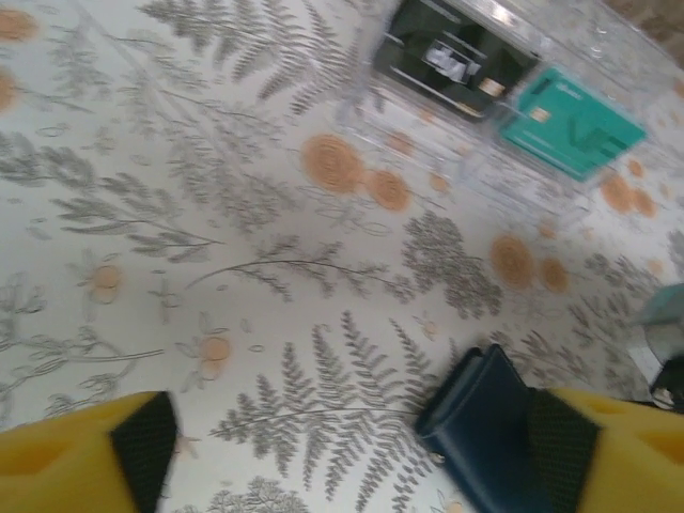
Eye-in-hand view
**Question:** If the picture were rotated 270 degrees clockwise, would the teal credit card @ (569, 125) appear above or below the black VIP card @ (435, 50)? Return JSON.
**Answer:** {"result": "above"}

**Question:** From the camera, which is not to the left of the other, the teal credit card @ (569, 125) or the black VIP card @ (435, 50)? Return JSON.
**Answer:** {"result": "the teal credit card"}

